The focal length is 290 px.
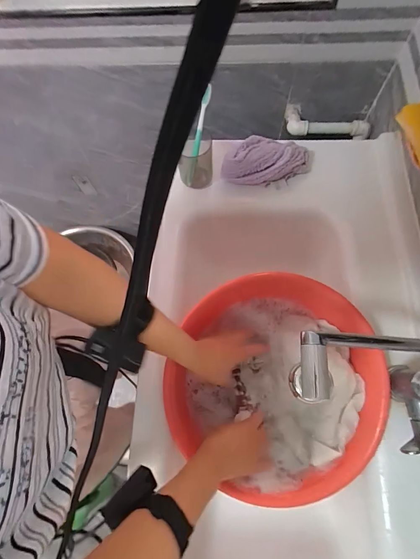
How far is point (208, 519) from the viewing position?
536mm

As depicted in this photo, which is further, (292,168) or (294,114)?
(294,114)

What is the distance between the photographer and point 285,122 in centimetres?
83.2

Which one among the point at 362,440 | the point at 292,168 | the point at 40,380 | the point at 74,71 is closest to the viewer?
the point at 40,380

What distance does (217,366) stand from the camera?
0.457 metres

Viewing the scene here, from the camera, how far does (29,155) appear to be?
1.010 metres

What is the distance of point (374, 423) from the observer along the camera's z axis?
0.475 m

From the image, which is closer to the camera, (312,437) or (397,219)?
(312,437)

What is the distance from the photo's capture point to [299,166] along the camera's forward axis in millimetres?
620

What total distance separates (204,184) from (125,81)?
1.302 feet

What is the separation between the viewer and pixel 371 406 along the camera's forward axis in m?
0.485

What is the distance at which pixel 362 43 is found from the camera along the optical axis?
2.157ft

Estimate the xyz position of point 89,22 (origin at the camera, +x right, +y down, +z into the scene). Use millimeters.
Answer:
(-277, -593, 677)

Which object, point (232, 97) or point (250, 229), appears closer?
point (250, 229)

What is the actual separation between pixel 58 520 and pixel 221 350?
0.272 m

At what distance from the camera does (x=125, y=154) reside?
1.002m

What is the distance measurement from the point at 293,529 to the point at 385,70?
98.6 centimetres

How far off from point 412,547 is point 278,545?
19.9cm

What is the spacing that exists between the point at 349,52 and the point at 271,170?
361 mm

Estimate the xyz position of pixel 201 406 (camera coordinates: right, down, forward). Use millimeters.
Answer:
(-16, 230, 532)

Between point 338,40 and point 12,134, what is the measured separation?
3.132 feet

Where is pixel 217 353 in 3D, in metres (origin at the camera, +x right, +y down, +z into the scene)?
(0.012, 0.115, 0.458)

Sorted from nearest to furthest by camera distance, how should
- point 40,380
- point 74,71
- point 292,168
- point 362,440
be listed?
1. point 40,380
2. point 362,440
3. point 292,168
4. point 74,71
